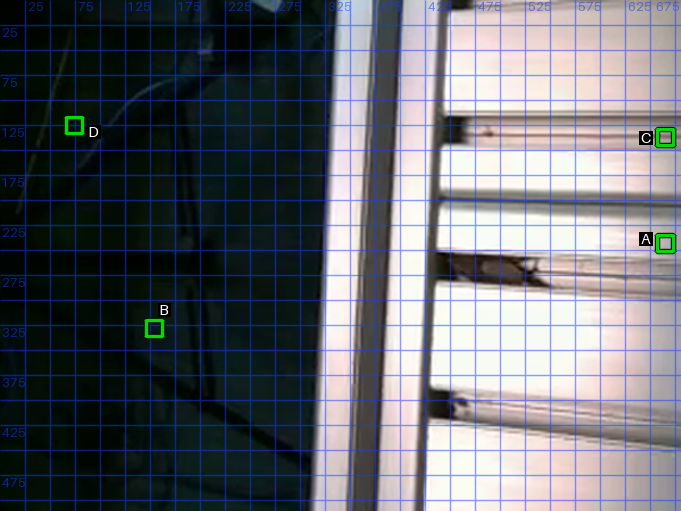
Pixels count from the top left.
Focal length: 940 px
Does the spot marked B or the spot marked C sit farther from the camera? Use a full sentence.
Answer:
Between the spot marked C and the spot marked B, the one that lies farther from the camera is the spot marked B.
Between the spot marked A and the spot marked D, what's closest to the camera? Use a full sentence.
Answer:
Comparing how far the spot marked A and the spot marked D are from the camera, the nearer is the spot marked A.
